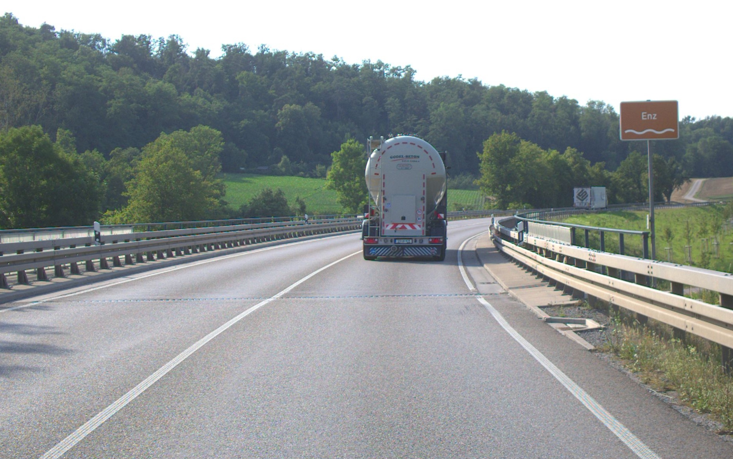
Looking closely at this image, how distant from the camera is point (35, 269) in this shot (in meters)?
25.9

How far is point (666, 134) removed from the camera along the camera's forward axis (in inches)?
816

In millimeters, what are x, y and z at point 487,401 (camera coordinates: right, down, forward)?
(955, 1344, 10534)

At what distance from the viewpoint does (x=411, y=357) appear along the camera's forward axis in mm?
13532

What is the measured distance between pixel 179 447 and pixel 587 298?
527 inches

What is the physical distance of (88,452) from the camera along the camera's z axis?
8234 mm

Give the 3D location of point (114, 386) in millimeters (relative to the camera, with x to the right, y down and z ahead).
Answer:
(-2121, 1313, 11290)

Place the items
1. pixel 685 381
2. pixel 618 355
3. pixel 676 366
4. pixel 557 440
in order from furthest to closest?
pixel 618 355 → pixel 676 366 → pixel 685 381 → pixel 557 440

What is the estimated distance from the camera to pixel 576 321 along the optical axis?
1858 centimetres

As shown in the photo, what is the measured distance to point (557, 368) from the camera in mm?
12768

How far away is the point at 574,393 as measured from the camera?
11.0 m

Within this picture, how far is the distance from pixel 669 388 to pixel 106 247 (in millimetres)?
21205

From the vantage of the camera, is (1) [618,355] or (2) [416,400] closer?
(2) [416,400]

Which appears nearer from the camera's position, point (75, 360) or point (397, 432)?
point (397, 432)

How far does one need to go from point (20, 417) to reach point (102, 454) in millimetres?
1631

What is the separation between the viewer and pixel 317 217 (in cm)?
7071

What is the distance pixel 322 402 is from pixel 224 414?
3.00ft

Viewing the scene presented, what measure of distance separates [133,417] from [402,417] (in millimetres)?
1943

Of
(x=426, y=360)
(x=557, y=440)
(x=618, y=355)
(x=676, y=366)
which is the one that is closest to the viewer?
(x=557, y=440)

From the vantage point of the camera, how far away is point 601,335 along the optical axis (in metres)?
16.1

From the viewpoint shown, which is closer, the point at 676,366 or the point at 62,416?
the point at 62,416

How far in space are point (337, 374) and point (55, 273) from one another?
53.3 ft

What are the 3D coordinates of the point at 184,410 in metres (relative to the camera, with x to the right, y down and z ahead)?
(-1.35, 1.33, 9.91)
